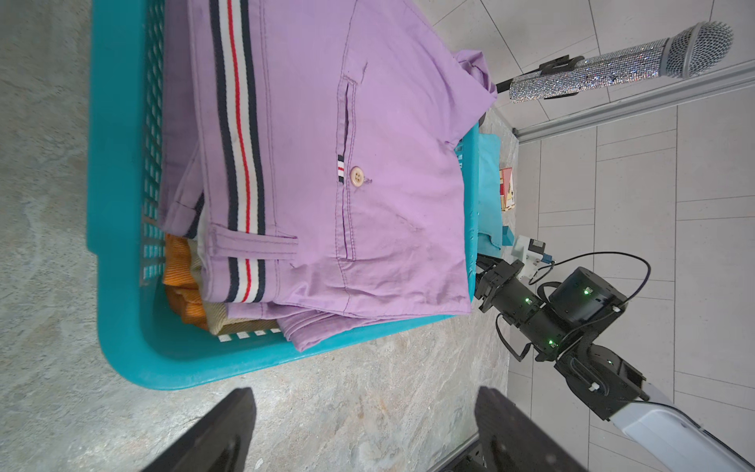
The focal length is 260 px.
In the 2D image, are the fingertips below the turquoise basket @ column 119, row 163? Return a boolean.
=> True.
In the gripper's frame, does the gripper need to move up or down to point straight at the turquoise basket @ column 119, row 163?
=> Up.
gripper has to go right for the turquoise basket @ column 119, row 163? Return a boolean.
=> False
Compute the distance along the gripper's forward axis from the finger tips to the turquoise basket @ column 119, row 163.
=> 5.5 centimeters forward.
